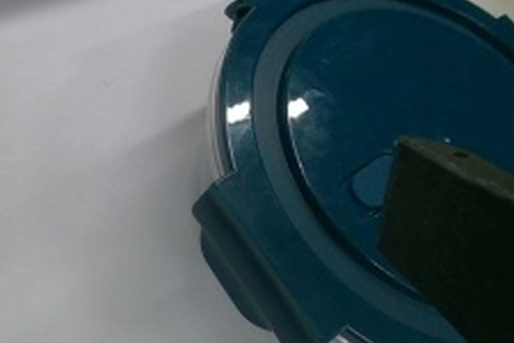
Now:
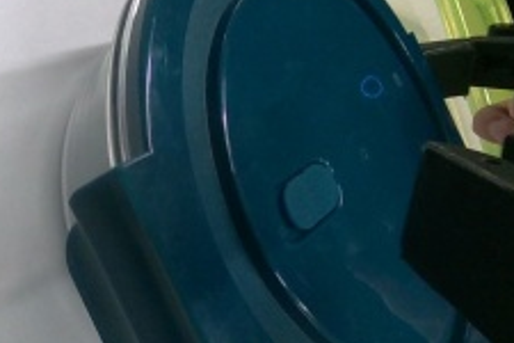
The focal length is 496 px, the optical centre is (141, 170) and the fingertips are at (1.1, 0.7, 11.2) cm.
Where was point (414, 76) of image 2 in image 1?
[510, 54]
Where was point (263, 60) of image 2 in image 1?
[325, 85]
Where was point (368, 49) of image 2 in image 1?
[442, 47]
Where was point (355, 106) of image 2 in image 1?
[426, 101]
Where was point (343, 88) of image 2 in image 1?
[411, 88]
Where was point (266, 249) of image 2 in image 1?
[339, 224]
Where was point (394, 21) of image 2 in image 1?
[477, 13]
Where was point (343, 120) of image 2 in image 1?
[414, 113]
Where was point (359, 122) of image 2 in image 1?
[432, 113]
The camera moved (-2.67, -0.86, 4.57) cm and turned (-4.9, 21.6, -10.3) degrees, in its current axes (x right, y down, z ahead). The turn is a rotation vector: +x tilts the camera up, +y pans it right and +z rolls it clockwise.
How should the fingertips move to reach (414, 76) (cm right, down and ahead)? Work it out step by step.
Same point in image 1: (510, 54)
Lens distortion: small
Without the rotation = (510, 54) rotated by (4.9, -21.6, 10.3) degrees = (293, 75)
Disparity in x = 293 − 414 = -121 px
Pixels from centre = 293 − 141 = 152 px
Depth = (focal length × move right − pixels from centre × move ahead) ÷ disparity = (496 × (-2.67) − 152 × 4.57) ÷ (-121) = (-1324.32 − 694.64) ÷ (-121) = -2018.96 ÷ (-121) = 16.7 cm
Right of the camera = (x − centre x) × depth ÷ focal length = (414 − 141) × 16.7 ÷ 496 = 9.2 cm
Down from the camera = (y − centre y) × depth ÷ focal length = (76 − 170) × 16.7 ÷ 496 = -3.2 cm
From the fingertips = (right, down, depth) − fingertips = (9.2, -3.2, 16.7) − (1.1, 0.7, 11.2) = (8.1, -3.9, 5.5) cm
If I closed now, would that point be between the fingertips? no
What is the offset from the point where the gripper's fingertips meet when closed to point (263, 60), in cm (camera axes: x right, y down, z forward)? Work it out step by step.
Same point in image 1: (325, 85)
Lens distortion: small
Without the rotation = (325, 85) rotated by (4.9, -21.6, 10.3) degrees = (147, 64)
Disparity in x = 147 − 263 = -116 px
Pixels from centre = 147 − 141 = 6 px
Depth = (focal length × move right − pixels from centre × move ahead) ÷ disparity = (496 × (-2.67) − 6 × 4.57) ÷ (-116) = (-1324.32 − 27.42) ÷ (-116) = -1351.74 ÷ (-116) = 11.7 cm
Right of the camera = (x − centre x) × depth ÷ focal length = (263 − 141) × 11.7 ÷ 496 = 2.9 cm
Down from the camera = (y − centre y) × depth ÷ focal length = (60 − 170) × 11.7 ÷ 496 = -2.6 cm
From the fingertips = (right, down, depth) − fingertips = (2.9, -2.6, 11.7) − (1.1, 0.7, 11.2) = (1.8, -3.3, 0.5) cm
If I closed now, would that point be between the fingertips? no
